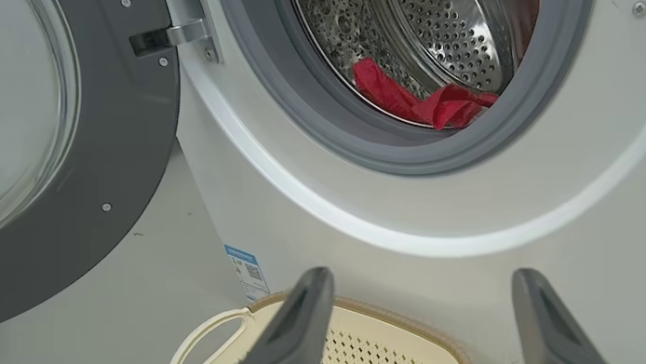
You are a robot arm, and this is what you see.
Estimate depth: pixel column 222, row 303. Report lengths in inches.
Pixel column 222, row 303 sits about 28.2in away.
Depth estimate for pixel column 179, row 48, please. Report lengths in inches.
Maybe 18.3in.
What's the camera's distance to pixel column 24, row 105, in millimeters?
Roughly 373mm.
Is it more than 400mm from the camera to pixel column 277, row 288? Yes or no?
Yes
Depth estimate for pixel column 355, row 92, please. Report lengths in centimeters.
About 48.0cm.
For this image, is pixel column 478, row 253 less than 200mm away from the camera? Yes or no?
No
